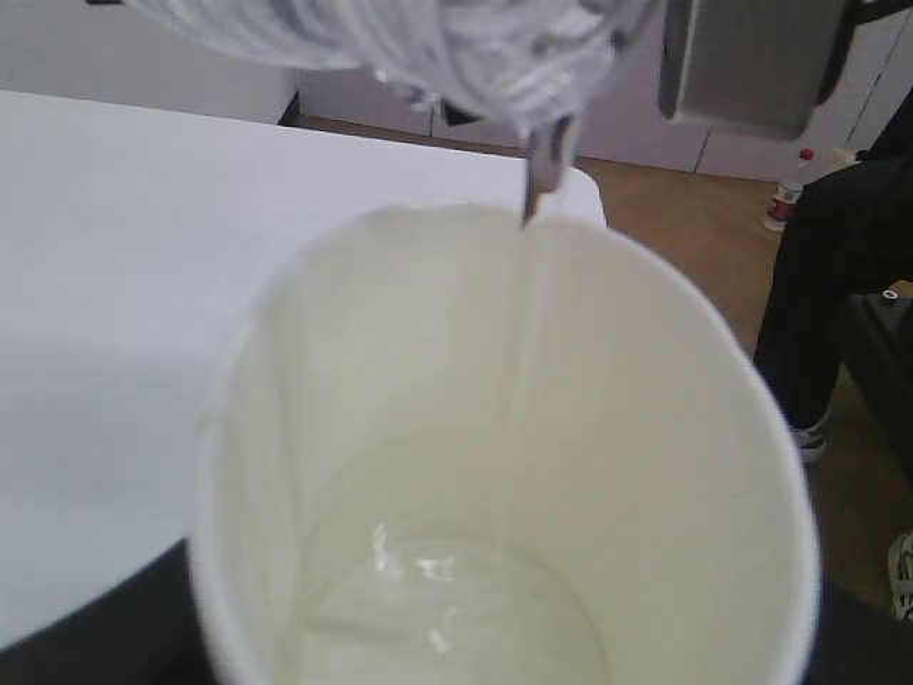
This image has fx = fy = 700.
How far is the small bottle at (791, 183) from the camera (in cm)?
187.7
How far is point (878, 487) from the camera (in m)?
1.279
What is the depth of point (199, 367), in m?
0.305
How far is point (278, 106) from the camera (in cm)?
189.3
